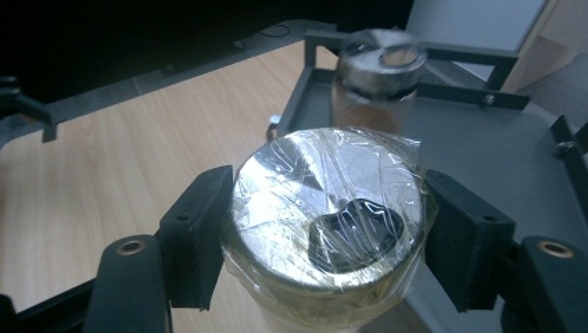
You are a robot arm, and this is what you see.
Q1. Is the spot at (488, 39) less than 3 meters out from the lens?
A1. yep

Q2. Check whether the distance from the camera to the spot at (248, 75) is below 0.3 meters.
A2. nope

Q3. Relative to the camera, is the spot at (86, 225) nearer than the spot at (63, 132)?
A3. yep

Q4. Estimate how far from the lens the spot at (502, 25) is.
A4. 1.257 meters

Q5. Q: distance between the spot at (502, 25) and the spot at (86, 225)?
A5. 1.588 meters

